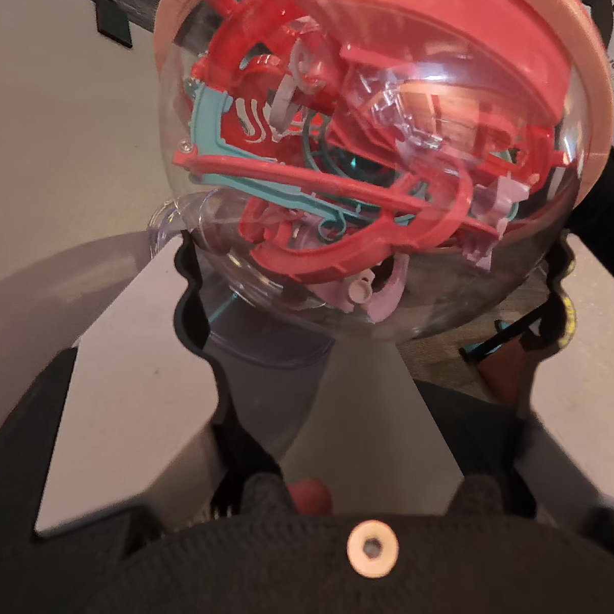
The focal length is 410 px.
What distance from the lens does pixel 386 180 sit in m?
0.107

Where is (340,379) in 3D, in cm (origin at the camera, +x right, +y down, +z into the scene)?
(2.1, 3.7, 21.9)

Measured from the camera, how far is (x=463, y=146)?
9.6 cm

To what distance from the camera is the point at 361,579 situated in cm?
5.0

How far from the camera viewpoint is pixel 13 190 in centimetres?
16.8

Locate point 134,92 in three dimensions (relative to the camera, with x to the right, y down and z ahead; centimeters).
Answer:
(-9.7, -12.8, 25.0)

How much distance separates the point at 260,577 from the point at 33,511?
36 mm

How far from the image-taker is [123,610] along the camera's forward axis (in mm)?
52

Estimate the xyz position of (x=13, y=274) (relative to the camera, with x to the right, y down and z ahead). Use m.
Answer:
(-0.091, -0.012, 0.151)

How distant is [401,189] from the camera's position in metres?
0.102

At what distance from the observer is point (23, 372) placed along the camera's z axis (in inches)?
5.41

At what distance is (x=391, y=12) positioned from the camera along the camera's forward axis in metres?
0.087

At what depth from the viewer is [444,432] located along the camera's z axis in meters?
0.289
